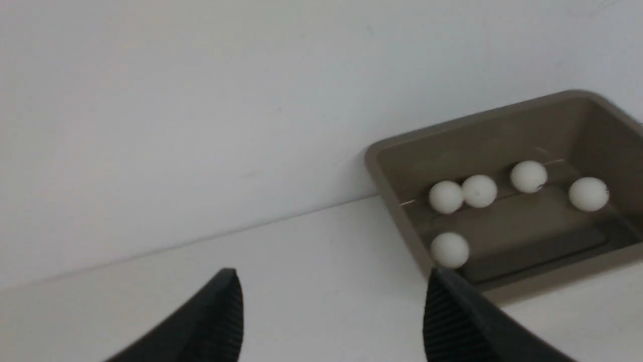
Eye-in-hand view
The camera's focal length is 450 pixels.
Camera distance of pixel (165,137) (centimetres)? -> 44.5 centimetres
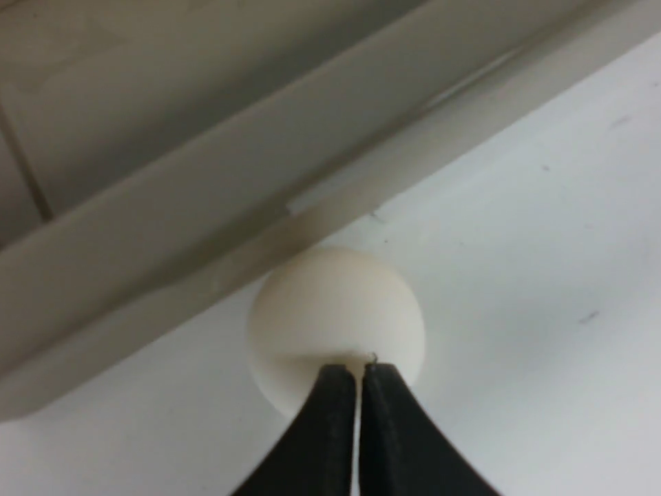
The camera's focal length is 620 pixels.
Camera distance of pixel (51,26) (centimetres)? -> 21.3 centimetres
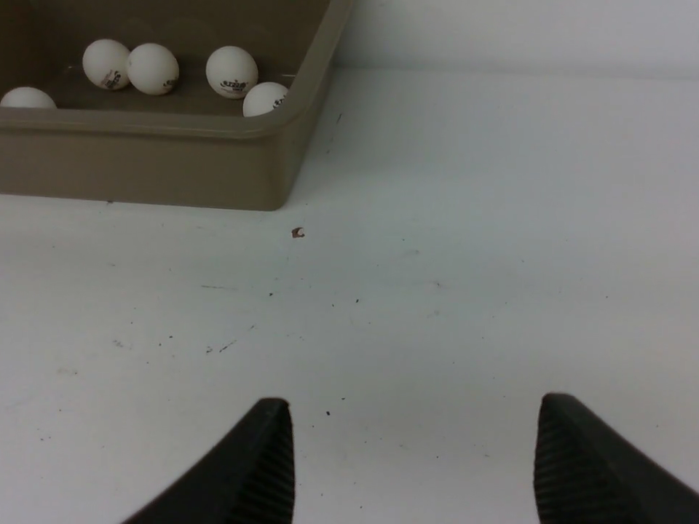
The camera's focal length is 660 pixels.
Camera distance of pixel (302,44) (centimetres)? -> 54.3 centimetres
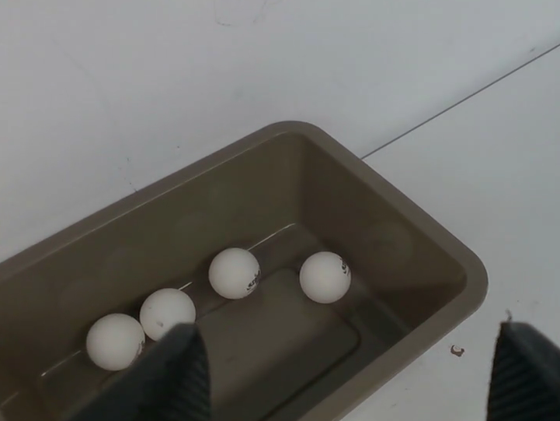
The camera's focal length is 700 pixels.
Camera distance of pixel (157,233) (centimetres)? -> 52.5 centimetres
